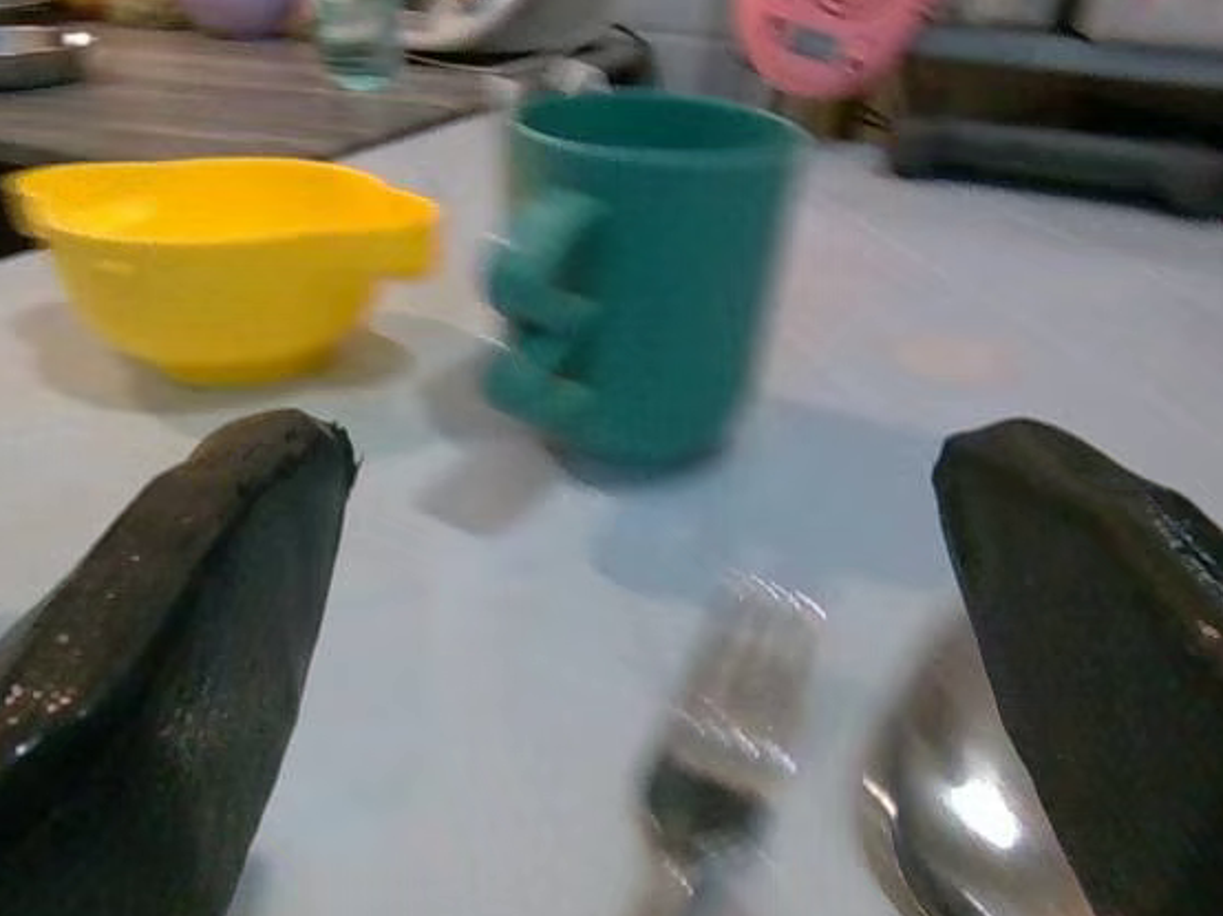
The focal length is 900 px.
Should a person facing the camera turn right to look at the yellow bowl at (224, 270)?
yes
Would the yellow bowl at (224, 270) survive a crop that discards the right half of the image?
yes
